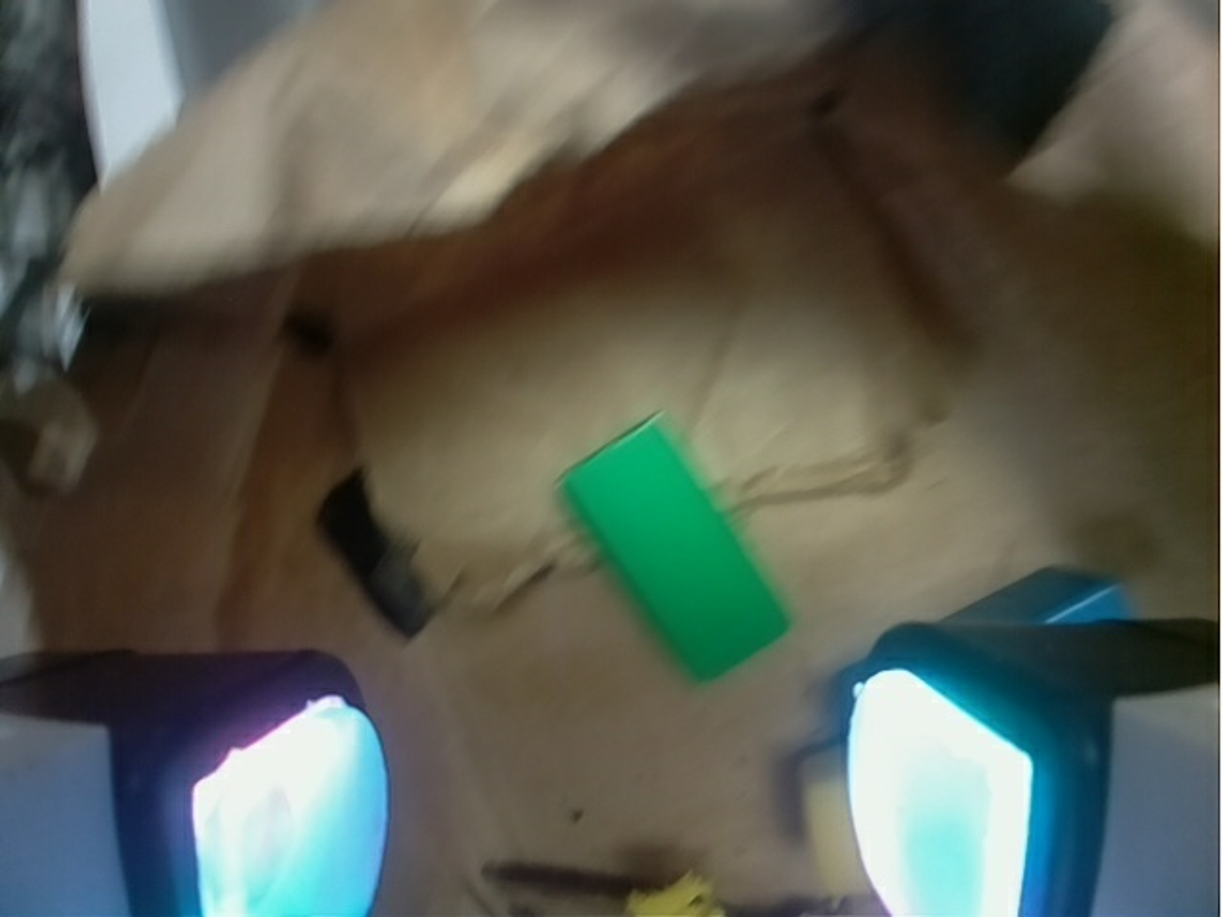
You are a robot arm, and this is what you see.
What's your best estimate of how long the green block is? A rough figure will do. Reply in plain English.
The longest visible dimension of the green block is 6cm.
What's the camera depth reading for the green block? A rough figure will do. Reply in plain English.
The image puts the green block at a depth of 15cm.
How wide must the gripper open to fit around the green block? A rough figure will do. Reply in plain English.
The physical width of the green block comes out to 3cm.
